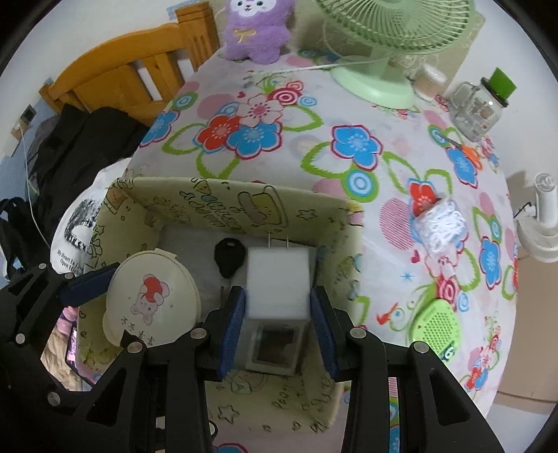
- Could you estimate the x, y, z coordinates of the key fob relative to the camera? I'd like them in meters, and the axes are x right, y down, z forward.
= (-0.048, 0.017, 0.209)
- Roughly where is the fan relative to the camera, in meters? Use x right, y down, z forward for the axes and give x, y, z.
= (0.177, -0.275, 0.276)
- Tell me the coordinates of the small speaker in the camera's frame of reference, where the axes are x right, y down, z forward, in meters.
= (0.184, 0.105, 0.185)
